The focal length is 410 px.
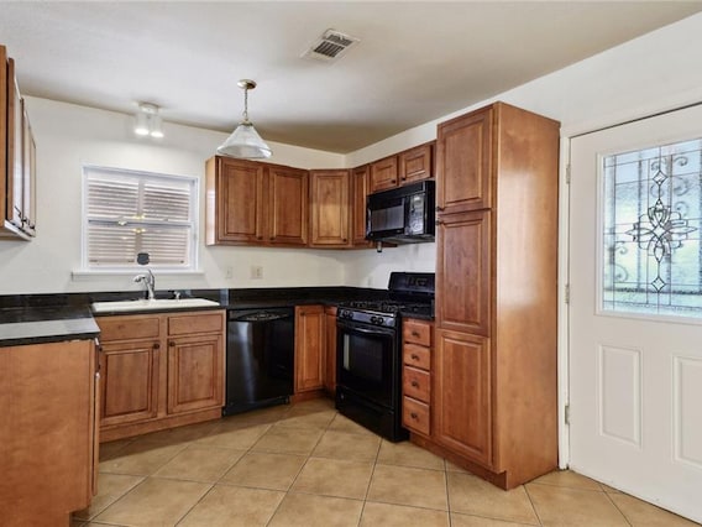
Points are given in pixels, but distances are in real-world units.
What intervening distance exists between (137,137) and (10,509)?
278 cm

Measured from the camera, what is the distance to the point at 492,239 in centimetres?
233

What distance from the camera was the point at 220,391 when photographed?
3.29m

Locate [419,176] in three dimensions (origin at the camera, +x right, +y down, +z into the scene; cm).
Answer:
(54, -69, 326)

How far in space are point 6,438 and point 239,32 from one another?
7.24ft

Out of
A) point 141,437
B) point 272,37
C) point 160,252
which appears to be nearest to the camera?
point 272,37

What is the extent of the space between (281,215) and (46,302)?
2008 mm

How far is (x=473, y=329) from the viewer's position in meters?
2.43

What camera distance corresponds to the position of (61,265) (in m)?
3.17

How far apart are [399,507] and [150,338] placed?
207 cm

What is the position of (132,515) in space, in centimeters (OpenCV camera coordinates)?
(-109, 126, 203)

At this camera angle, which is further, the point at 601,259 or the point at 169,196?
the point at 169,196

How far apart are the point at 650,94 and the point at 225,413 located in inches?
140

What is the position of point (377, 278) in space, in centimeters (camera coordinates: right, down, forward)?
(27, 16, 415)

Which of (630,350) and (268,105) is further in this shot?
(268,105)

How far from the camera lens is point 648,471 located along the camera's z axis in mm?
2210

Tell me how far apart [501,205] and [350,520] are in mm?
1839

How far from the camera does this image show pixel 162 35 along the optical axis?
2.22m

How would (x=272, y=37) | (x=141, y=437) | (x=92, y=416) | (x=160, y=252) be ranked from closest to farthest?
(x=92, y=416), (x=272, y=37), (x=141, y=437), (x=160, y=252)

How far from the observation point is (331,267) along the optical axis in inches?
181

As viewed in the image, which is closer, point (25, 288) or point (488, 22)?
point (488, 22)

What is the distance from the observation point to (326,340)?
383 cm

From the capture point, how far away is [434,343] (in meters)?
2.71
